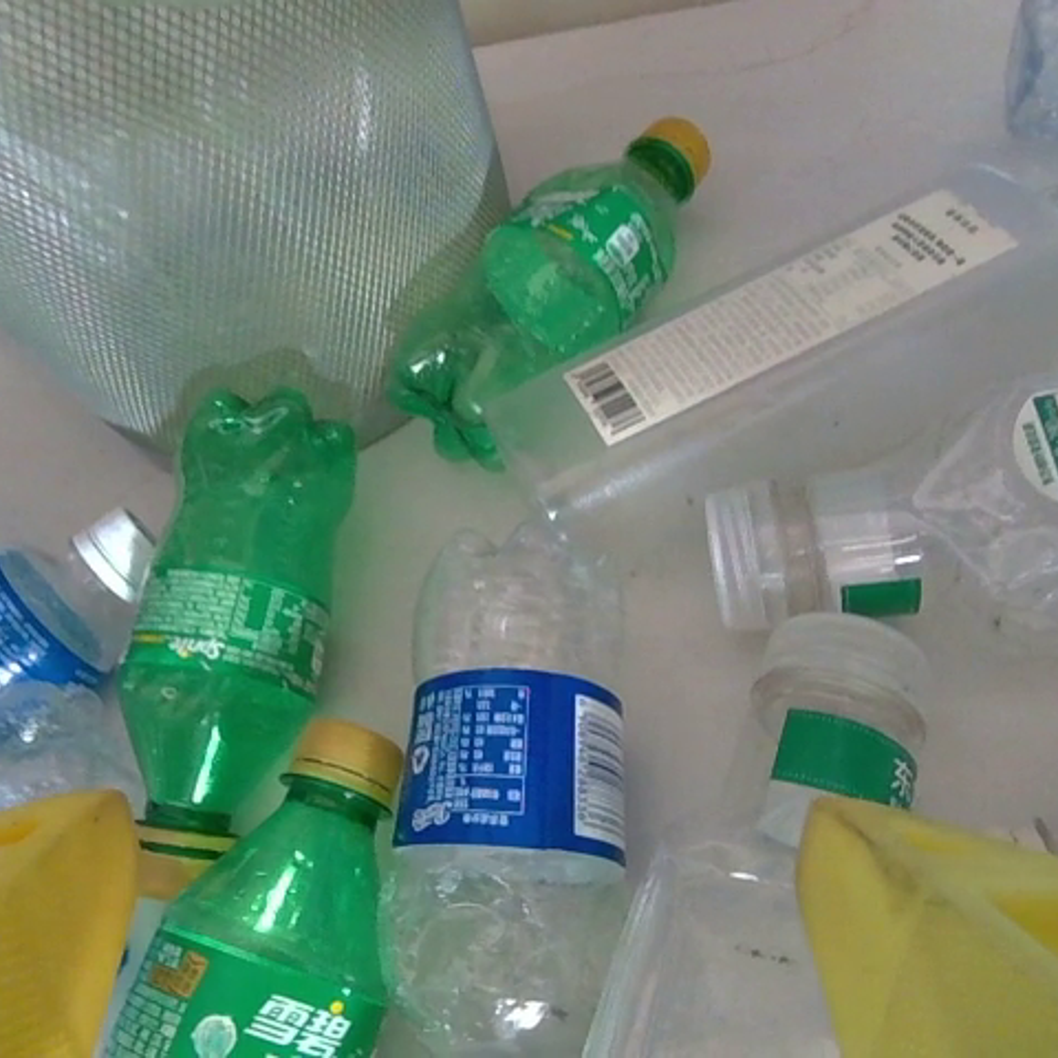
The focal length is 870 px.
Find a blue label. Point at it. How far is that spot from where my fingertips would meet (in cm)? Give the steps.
Where the fingertips would meet: pixel (468, 838), depth ~ 9.4 cm
Blue label: pixel (516, 748), depth ~ 20.0 cm
Ahead = object depth - fingertip depth = 20.0 - 9.4 = 10.6 cm
Right of the fingertips ~ 1.3 cm
Down from the fingertips ~ 1.7 cm
Distance = sqrt(ahead**2 + right**2 + down**2) = sqrt(10.6**2 + 1.3**2 + 1.7**2) = 10.8 cm
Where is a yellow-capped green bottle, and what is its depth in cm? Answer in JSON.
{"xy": [565, 274], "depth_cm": 29.5}
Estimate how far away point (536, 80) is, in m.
0.48
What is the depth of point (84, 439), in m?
0.42
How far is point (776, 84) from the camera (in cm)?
40.3
